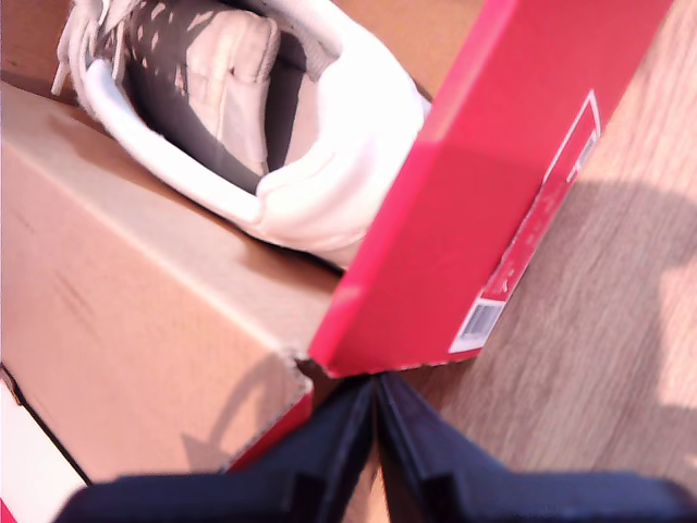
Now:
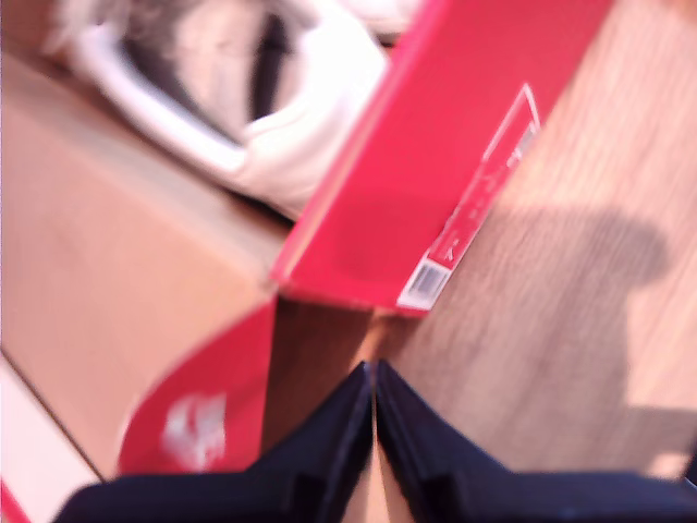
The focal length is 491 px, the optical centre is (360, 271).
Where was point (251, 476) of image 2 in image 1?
on the gripper
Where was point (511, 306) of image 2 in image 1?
[586, 341]
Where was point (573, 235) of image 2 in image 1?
[657, 257]
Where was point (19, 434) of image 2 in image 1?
[47, 481]
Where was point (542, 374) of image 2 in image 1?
[628, 420]
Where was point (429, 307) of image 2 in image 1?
[483, 343]
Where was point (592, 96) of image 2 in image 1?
[672, 94]
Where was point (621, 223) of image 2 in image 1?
out of view
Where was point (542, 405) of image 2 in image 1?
[630, 457]
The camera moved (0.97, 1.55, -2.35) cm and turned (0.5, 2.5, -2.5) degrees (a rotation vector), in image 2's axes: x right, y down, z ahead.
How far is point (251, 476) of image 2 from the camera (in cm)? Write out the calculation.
Match in image 1: it moves with the camera, so can't triangulate
Depth by eye ≈ 5.8 cm
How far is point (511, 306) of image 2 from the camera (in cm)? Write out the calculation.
Match in image 1: (586, 341)
Lens distortion: small
With the camera's turn undone = (586, 341) rotated by (-0.5, -2.5, 2.5) degrees = (558, 353)
Disparity in x = 558 − 511 = 47 px
Pixels from centre = 558 − 360 = 198 px
Depth = (focal length × move right − pixels from centre × move ahead) / disparity = (491 × 0.97 − 198 × (-2.35)) / 47 = (476.27 − (-465.3)) / 47 = 941.57 / 47 = 20.0 cm
